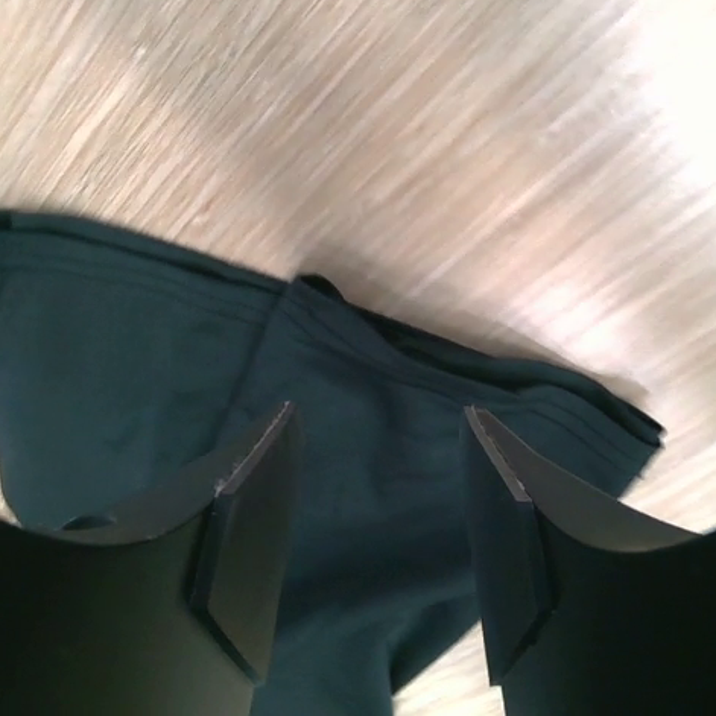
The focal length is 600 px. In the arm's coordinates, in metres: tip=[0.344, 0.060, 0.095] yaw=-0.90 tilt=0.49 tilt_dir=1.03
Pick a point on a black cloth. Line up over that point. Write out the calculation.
Black cloth: at (128, 350)
Going straight down, the gripper lands at: (422, 311)
Gap right in the image ~ -0.123 m
Gap up in the image ~ -0.023 m
Image right, in the arm's axes = (cos(yaw), sin(yaw)) = (cos(-0.90), sin(-0.90)) = (0.622, -0.783)
Image up, in the arm's axes = (-sin(yaw), cos(yaw)) = (0.783, 0.622)
Move = gap right * image right + gap up * image up = -0.123 * (0.622, -0.783) + (-0.023) * (0.783, 0.622) = (-0.095, 0.082) m
Goal = tip + move = (0.344, 0.060) + (-0.095, 0.082) = (0.249, 0.142) m
Length of the move = sqrt((-0.095)**2 + 0.082**2) = 0.125 m
Lined up already (within 0.02 m)? 0.125 >= 0.02, so no
